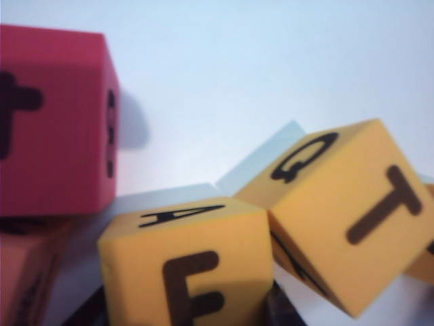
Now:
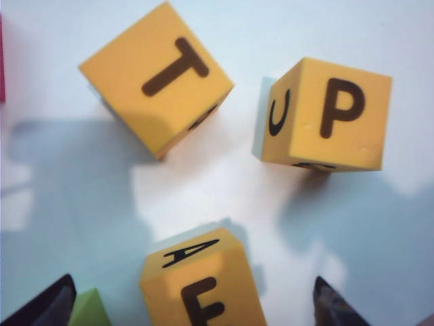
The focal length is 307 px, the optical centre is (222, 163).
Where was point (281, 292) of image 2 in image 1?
out of view
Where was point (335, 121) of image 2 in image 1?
out of view
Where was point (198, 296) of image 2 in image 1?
moved
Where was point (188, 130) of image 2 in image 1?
hidden
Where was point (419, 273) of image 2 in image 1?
out of view
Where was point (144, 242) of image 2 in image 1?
out of view
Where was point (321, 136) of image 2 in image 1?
out of view
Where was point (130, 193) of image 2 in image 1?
hidden
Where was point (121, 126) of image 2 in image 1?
hidden
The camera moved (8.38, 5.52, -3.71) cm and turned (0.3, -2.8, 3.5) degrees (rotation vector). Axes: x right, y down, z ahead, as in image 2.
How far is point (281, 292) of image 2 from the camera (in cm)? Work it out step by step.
In image 1: out of view, so can't triangulate
Depth by eye ~ 19.8 cm
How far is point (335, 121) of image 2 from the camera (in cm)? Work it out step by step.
In image 1: out of view, so can't triangulate
Depth by eye ~ 15.4 cm
